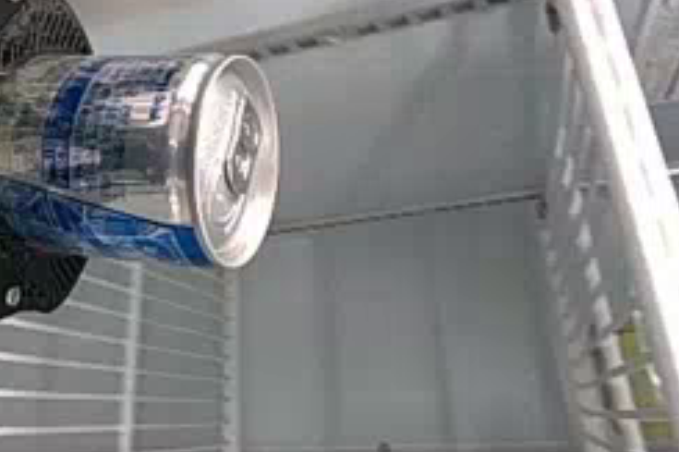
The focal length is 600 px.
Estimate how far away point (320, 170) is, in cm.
43.0
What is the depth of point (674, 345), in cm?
14.6
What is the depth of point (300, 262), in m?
0.570
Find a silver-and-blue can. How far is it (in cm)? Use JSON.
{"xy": [112, 153], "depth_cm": 14.0}
